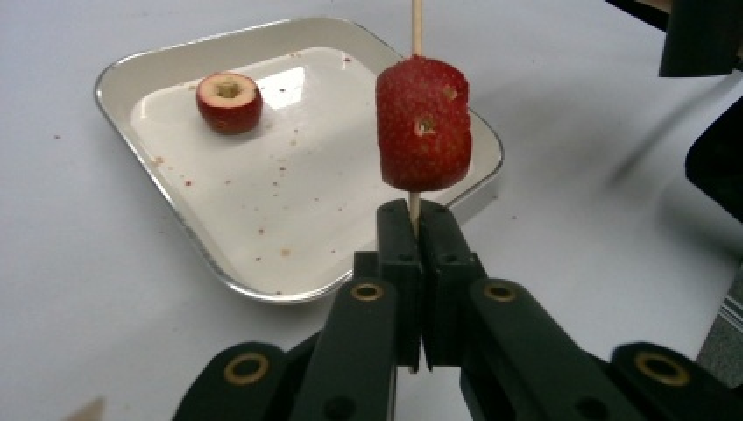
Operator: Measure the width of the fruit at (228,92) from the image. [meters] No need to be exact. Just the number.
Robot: 0.03
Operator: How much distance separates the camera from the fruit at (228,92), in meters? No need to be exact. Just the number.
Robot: 0.18
